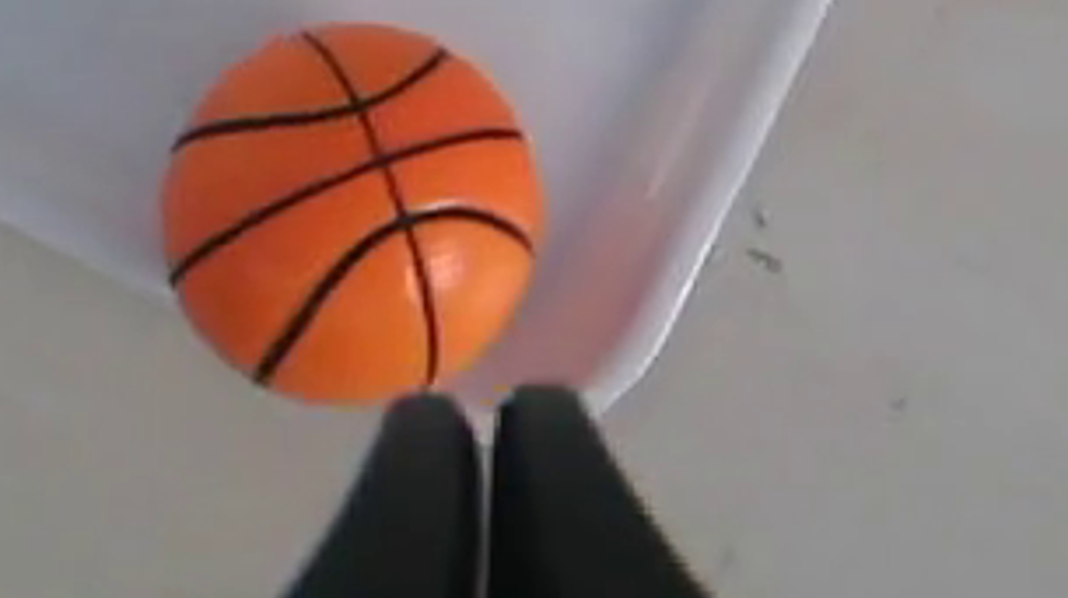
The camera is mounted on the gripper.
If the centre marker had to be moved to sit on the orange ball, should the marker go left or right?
left

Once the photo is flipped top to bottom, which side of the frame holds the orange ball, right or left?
left

